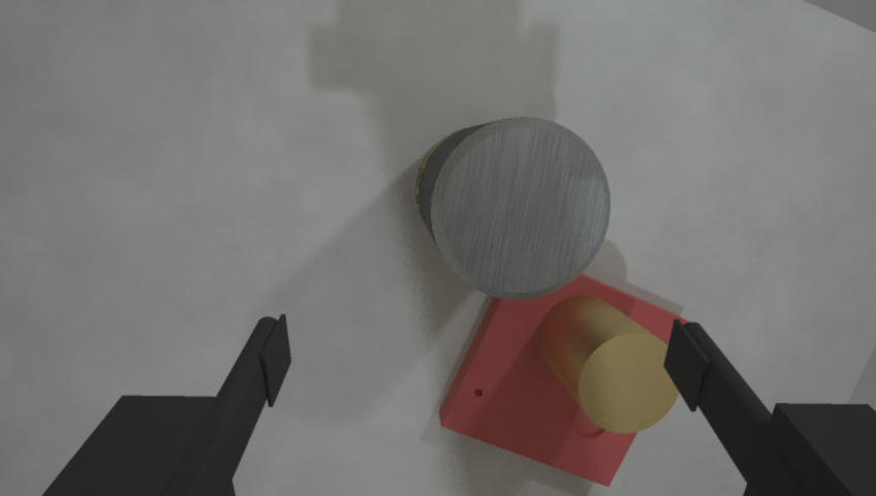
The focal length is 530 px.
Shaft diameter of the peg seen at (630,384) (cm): 5.2
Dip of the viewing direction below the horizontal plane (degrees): 78
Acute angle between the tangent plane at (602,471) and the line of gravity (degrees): 90
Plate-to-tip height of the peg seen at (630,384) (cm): 6.8
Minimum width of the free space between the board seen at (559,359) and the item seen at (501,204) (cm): 0.5
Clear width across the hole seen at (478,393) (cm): 0.5
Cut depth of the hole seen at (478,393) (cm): 0.3
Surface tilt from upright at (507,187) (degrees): 90
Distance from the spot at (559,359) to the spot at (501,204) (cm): 11.3
